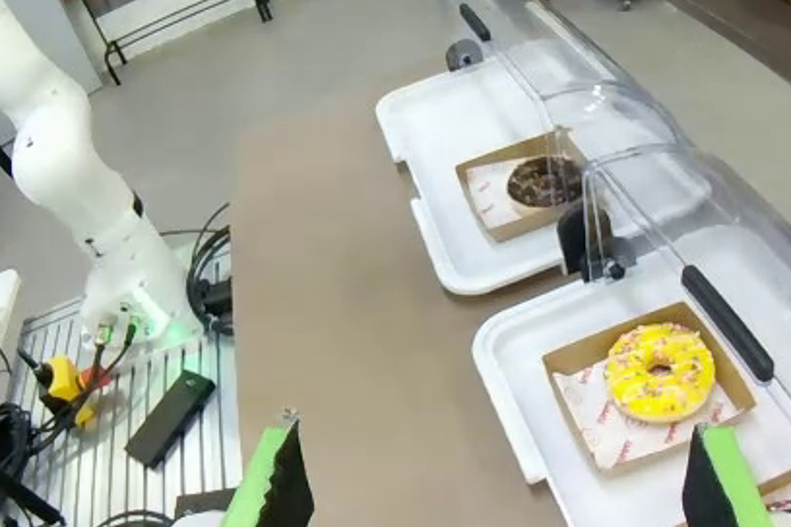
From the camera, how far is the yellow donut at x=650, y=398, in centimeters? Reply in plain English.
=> The distance between the lens and the yellow donut at x=650, y=398 is 55.5 cm.
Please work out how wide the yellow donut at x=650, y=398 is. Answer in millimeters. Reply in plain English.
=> From the image, the width of the yellow donut at x=650, y=398 is estimated at 93 mm.
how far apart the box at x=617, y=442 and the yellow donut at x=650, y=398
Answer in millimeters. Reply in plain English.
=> The straight-line distance between the box at x=617, y=442 and the yellow donut at x=650, y=398 is 46 mm.
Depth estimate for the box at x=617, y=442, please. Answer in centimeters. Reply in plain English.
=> In this image, the depth of the box at x=617, y=442 is roughly 56.0 cm.
